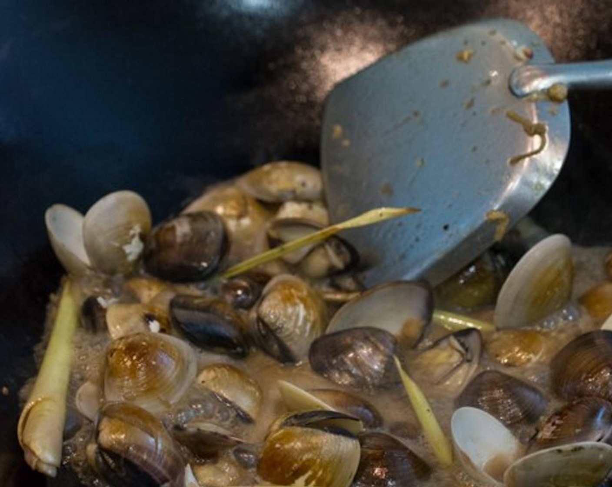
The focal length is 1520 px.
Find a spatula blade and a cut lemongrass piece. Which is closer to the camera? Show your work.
Spatula blade: pixel (439, 149), depth ≈ 62.9 cm
Cut lemongrass piece: pixel (50, 392), depth ≈ 56.7 cm
Comparison: 56.7 < 62.9
Answer: cut lemongrass piece
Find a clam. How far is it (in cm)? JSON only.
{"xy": [388, 311], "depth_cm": 59.9}
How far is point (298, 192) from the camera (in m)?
0.669
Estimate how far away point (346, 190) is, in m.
0.653
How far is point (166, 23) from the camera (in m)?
0.673
